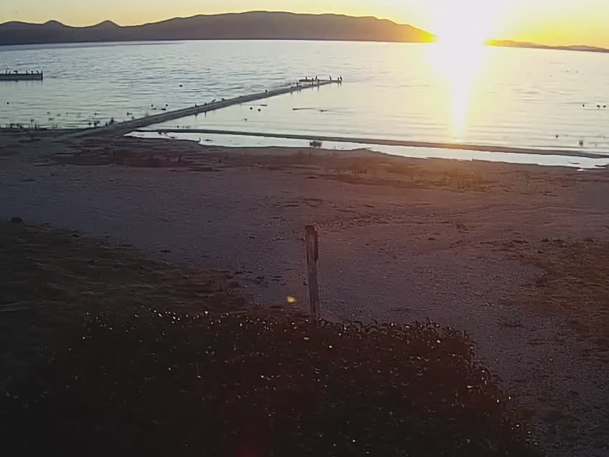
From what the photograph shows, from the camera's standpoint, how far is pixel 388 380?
833cm

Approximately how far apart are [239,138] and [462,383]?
39313 millimetres

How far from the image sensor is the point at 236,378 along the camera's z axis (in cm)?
826

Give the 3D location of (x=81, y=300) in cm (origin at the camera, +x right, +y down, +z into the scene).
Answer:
(-380, 121, 1316)

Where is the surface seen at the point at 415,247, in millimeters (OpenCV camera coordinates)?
(2660, 440, 17907)

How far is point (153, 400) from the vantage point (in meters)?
7.77

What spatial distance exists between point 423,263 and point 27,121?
155ft

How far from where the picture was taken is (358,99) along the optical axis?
77.5m

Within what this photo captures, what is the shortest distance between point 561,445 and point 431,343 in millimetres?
1999

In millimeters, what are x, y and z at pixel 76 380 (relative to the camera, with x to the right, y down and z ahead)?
(-2427, 1603, 8261)

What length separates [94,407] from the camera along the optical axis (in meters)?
7.71

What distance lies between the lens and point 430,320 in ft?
41.6

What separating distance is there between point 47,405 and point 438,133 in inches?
1780

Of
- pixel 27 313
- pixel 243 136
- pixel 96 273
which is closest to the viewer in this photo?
pixel 27 313

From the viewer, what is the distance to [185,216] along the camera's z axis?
21332 millimetres

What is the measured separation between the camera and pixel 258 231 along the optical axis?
19.7m

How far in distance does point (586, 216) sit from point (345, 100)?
56381mm

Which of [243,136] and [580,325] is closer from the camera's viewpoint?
[580,325]

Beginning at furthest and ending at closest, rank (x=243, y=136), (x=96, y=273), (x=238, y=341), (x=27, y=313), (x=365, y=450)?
1. (x=243, y=136)
2. (x=96, y=273)
3. (x=27, y=313)
4. (x=238, y=341)
5. (x=365, y=450)

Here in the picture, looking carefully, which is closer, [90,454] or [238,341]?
[90,454]

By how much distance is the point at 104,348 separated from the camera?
9.21 metres

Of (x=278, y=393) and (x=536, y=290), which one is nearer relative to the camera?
(x=278, y=393)

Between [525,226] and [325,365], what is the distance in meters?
13.4
